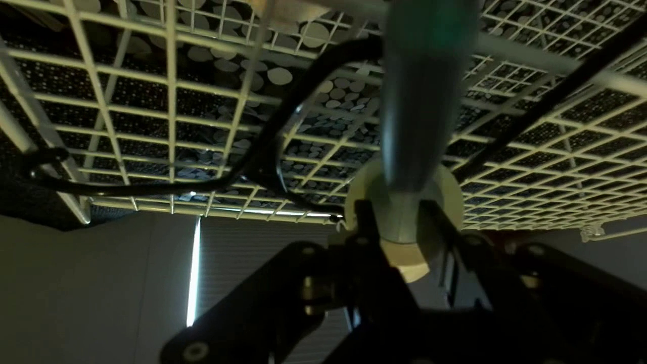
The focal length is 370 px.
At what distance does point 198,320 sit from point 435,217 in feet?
0.315

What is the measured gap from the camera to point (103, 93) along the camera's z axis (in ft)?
0.494

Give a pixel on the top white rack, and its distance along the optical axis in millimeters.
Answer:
(172,81), 142 millimeters

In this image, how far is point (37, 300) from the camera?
1.135 meters

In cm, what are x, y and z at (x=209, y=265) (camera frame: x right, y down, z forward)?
(-42.0, 29.9, 134.7)

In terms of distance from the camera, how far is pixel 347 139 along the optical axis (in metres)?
0.192

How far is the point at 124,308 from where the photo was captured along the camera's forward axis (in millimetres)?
1200

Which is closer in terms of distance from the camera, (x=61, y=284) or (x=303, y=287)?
(x=303, y=287)

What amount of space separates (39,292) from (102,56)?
95.3 cm

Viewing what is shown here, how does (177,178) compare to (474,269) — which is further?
(177,178)

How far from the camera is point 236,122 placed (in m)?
0.171

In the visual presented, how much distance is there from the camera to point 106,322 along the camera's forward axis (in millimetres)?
1171

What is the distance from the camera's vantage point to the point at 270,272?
0.107 metres

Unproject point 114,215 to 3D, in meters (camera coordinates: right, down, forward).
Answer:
(-0.529, 0.081, 0.935)

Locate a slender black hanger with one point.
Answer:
(152, 190)

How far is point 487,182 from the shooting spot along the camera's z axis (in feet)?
0.877

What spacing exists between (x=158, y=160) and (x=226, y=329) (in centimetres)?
15.3

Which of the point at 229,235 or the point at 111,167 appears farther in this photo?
the point at 229,235

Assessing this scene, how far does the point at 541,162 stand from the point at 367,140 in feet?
0.400
